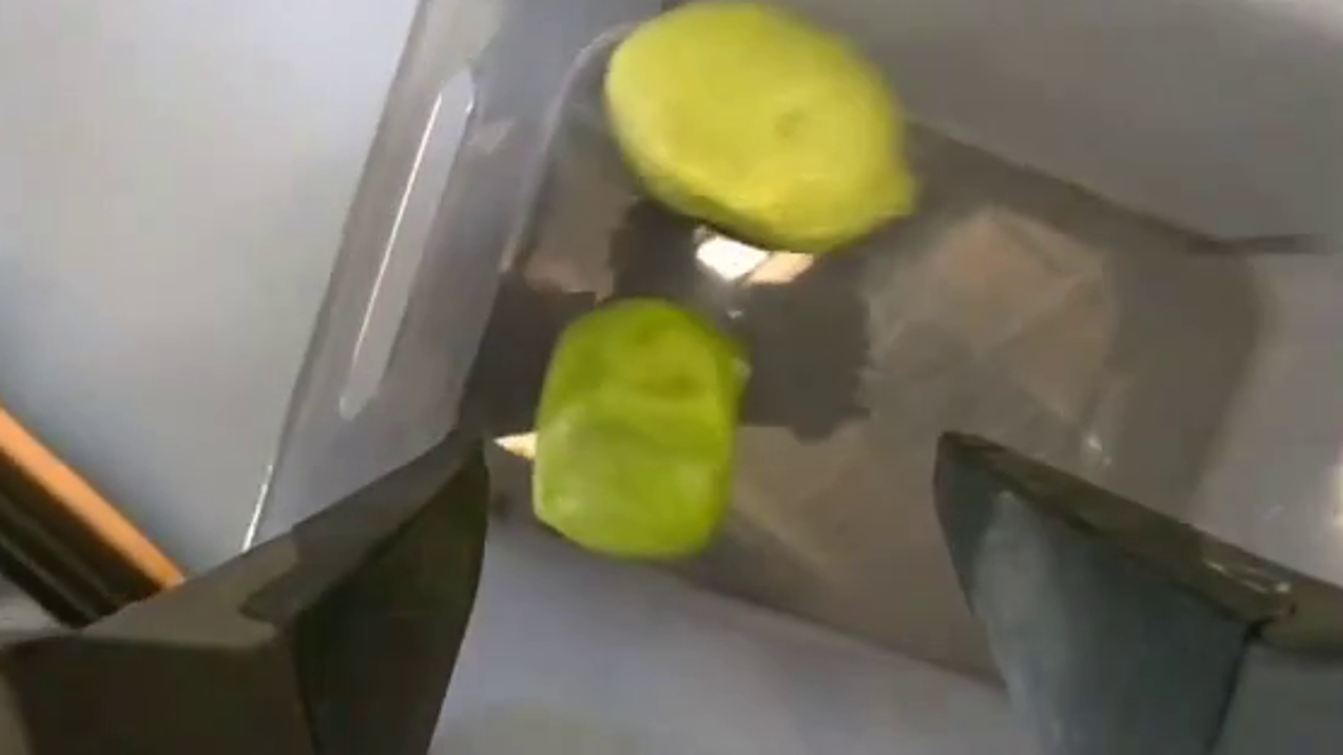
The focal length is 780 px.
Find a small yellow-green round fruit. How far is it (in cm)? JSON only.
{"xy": [647, 370], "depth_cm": 13.1}
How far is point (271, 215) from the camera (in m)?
0.178
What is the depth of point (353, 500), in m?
0.082
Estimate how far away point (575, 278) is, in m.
0.182
